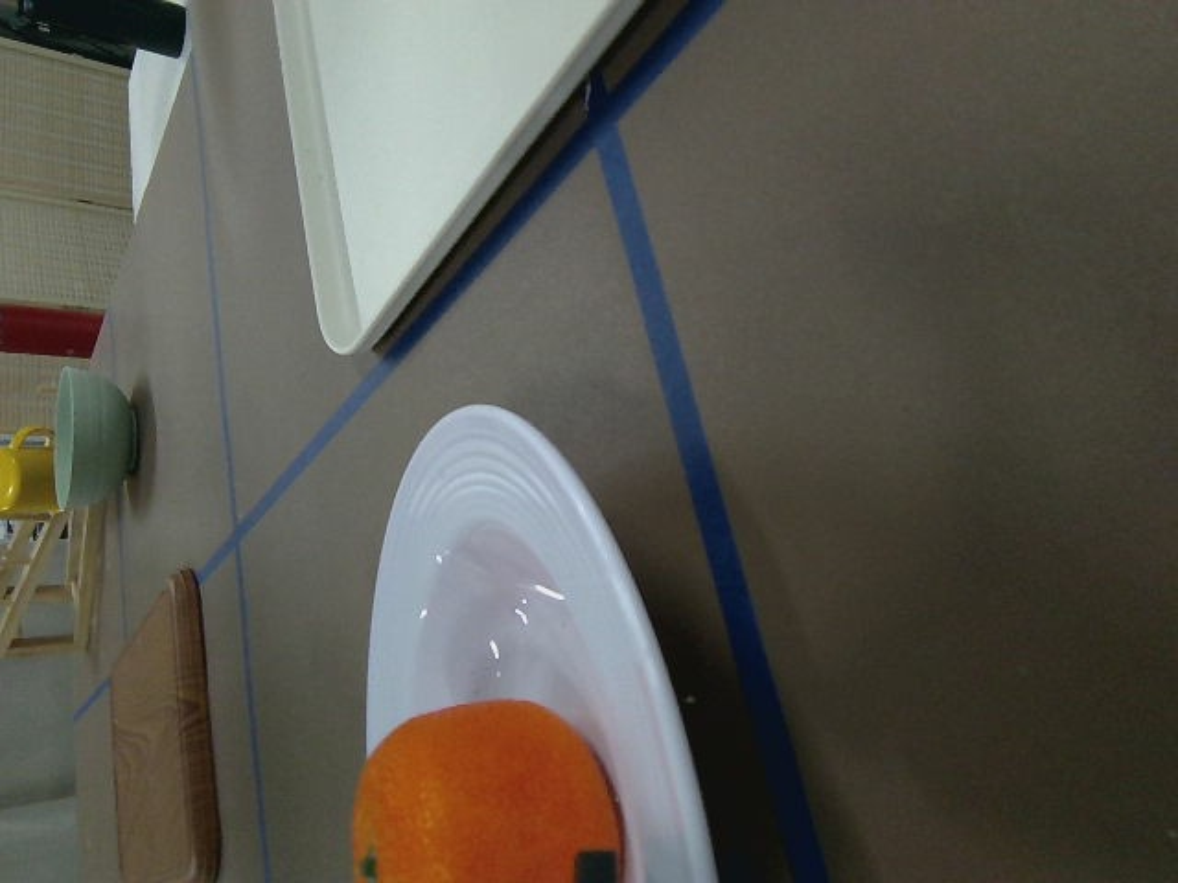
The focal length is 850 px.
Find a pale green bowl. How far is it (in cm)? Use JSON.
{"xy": [96, 446], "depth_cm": 76.5}
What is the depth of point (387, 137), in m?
0.362
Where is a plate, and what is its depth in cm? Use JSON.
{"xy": [505, 598], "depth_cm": 24.5}
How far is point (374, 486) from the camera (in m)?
0.373
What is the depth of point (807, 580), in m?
0.186
